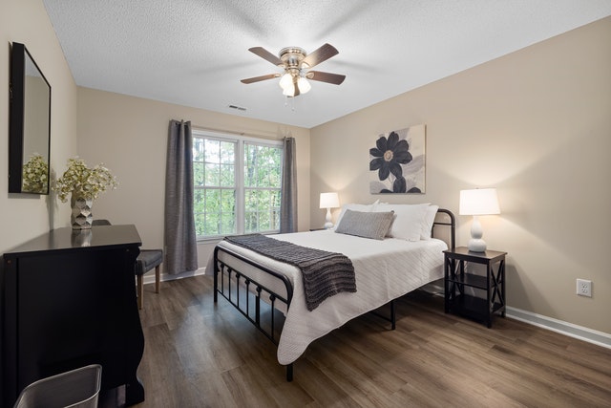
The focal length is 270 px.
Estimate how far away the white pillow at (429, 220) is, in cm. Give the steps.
Opposite edges: (432, 204), (424, 240)
Actual size ≈ 41.1 cm
Size in pixels = √((432 − 424)² + (240 − 204)²) = 37 px
Distance = focal length × actual size ÷ size in pixels = 270 × 41.1 ÷ 37 = 299.9 cm
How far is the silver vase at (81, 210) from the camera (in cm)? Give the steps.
Opposite edges: (80, 197), (80, 229)
Actual size ≈ 23.9 cm
Size in pixels = 229 − 197 = 32 px
Distance = focal length × actual size ÷ size in pixels = 270 × 23.9 ÷ 32 = 201.7 cm
